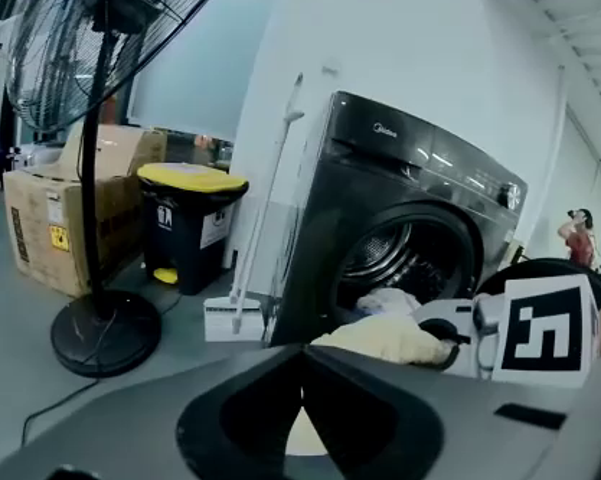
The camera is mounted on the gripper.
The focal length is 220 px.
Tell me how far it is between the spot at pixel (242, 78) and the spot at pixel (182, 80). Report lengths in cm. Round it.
43 centimeters

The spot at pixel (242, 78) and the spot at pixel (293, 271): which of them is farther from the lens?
the spot at pixel (242, 78)

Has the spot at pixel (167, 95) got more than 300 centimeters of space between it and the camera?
no

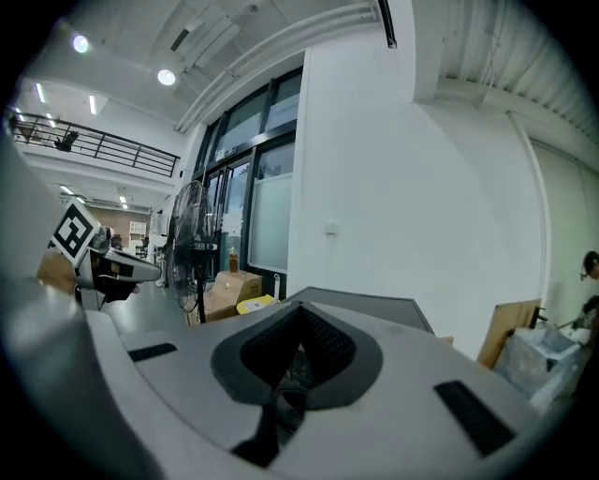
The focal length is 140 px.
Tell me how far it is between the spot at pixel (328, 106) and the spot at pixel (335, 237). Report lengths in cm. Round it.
136 centimeters

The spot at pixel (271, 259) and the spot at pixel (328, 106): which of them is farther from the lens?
the spot at pixel (271, 259)

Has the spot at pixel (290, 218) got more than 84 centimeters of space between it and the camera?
yes

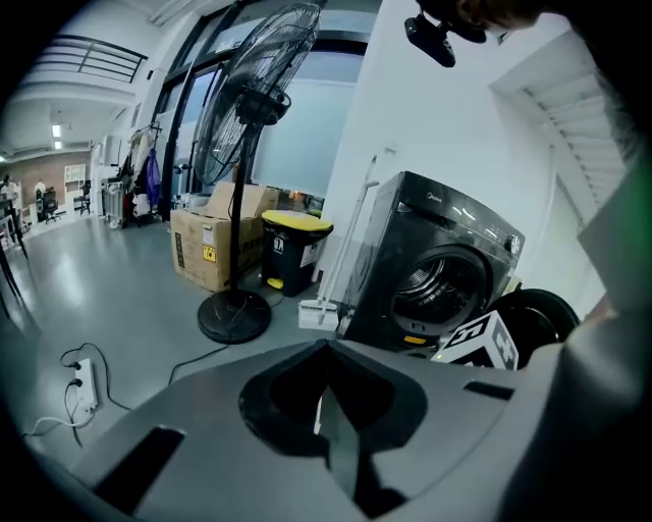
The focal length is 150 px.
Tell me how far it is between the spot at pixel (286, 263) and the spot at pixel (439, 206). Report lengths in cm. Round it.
88 centimeters

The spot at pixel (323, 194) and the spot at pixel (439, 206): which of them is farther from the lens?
the spot at pixel (323, 194)

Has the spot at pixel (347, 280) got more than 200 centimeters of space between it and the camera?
no

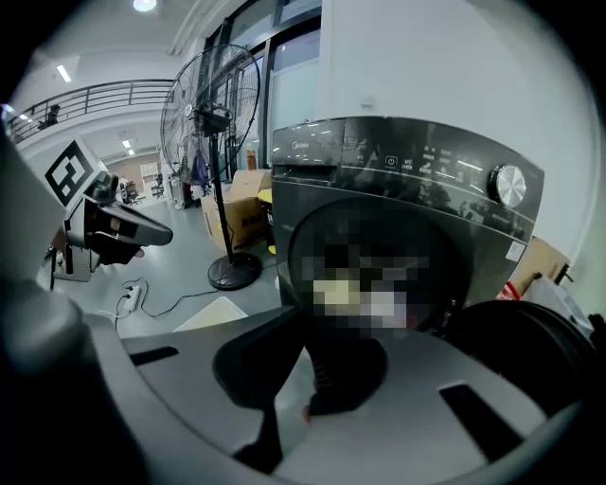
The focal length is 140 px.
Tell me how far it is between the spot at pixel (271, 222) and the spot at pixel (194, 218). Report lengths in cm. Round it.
180 centimeters

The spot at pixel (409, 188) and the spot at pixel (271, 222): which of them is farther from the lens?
the spot at pixel (271, 222)

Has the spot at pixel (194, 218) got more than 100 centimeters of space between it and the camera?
yes

